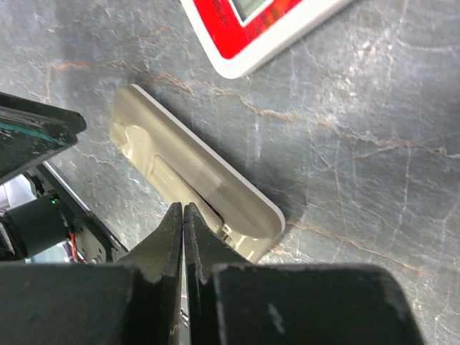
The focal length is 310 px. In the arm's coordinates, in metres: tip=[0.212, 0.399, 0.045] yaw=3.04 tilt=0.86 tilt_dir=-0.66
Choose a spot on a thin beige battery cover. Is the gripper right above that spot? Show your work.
Thin beige battery cover: pixel (185, 169)
Going straight down, the gripper lands at: (207, 195)
Gap right in the picture ~ -0.017 m
Gap up in the picture ~ 0.009 m
Picture right, in the arm's axes = (cos(yaw), sin(yaw)) = (cos(3.04), sin(3.04)) = (-0.995, 0.101)
Picture up, in the arm's axes = (-sin(yaw), cos(yaw)) = (-0.101, -0.995)
Move = gap right * picture right + gap up * picture up = -0.017 * (-0.995, 0.101) + 0.009 * (-0.101, -0.995) = (0.016, -0.011) m
New position = tip + move = (0.212, 0.399) + (0.016, -0.011) = (0.228, 0.388) m
Length of the move = sqrt(0.016**2 + (-0.011)**2) = 0.019 m
Lined up (within 0.02 m)? 0.019 < 0.02, so yes
